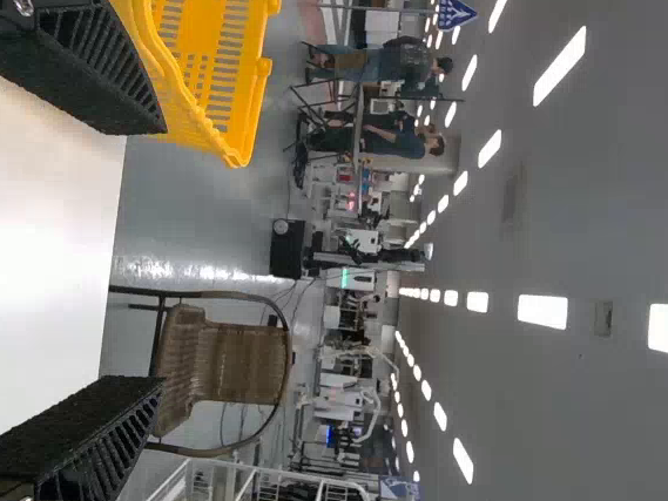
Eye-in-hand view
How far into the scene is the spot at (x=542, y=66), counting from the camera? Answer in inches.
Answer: 193 in.
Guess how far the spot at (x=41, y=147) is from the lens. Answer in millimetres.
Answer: 471 mm.
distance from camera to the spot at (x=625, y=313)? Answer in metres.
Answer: 3.07 m.
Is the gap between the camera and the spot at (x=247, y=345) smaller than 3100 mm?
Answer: Yes.
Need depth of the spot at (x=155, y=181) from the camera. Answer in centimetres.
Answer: 217 cm.
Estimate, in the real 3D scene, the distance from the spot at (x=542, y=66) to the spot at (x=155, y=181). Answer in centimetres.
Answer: 443 cm.
